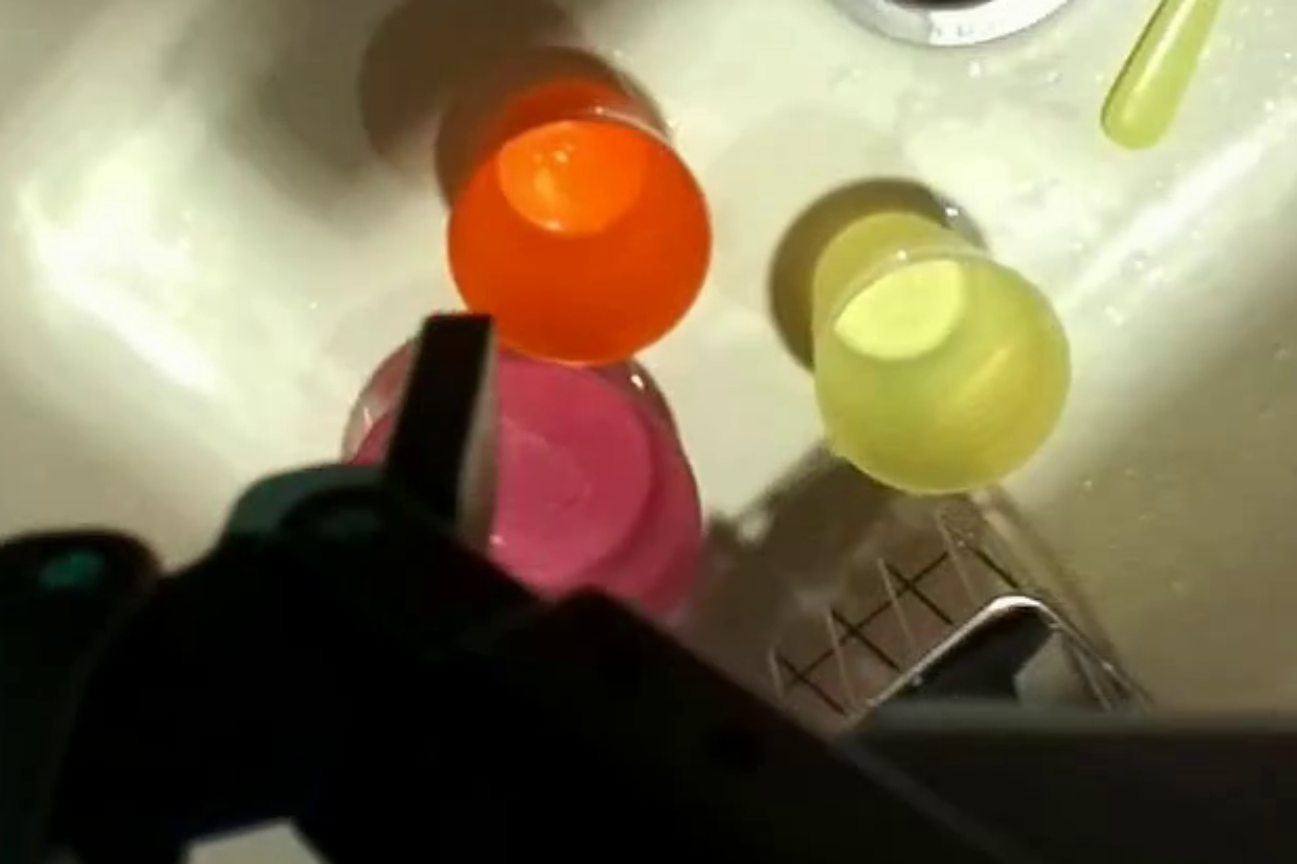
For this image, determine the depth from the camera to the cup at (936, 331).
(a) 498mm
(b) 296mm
(a) 498mm

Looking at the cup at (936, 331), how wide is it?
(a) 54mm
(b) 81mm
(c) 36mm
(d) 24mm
(b) 81mm

